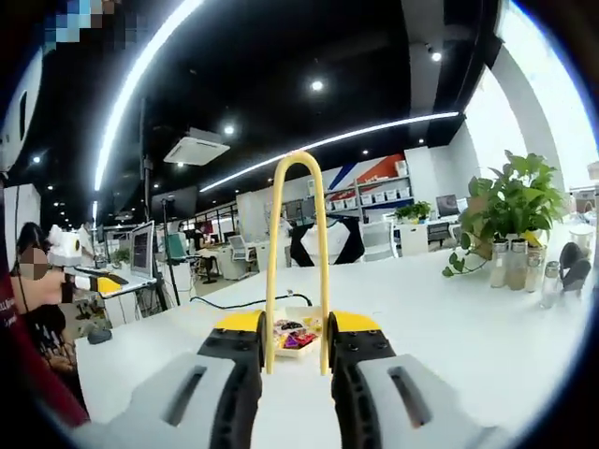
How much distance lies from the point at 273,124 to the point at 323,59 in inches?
66.81

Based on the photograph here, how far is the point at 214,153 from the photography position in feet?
10.286

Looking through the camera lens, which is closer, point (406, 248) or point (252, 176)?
point (406, 248)

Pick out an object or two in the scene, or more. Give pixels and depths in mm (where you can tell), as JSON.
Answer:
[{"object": "potted plant", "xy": [510, 210]}, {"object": "tray", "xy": [292, 339], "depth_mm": 338}]

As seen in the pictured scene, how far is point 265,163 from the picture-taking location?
13.955 ft

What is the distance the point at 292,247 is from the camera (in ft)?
4.226

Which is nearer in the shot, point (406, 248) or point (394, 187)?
point (406, 248)

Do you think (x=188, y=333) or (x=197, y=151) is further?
(x=197, y=151)

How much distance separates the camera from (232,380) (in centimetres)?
4.5

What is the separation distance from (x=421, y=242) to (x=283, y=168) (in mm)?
2699

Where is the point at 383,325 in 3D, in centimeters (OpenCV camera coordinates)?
(19.2, 22.7, 36.5)

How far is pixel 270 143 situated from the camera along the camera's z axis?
3990 mm

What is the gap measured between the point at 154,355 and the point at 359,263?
3.222 ft

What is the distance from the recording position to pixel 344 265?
1.021 metres

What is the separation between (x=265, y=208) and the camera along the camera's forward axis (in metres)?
5.540

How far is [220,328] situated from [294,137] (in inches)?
165.20

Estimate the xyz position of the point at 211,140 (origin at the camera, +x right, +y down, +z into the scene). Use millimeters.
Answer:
(-1377, -1323, 2761)

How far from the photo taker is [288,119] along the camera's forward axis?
3160mm
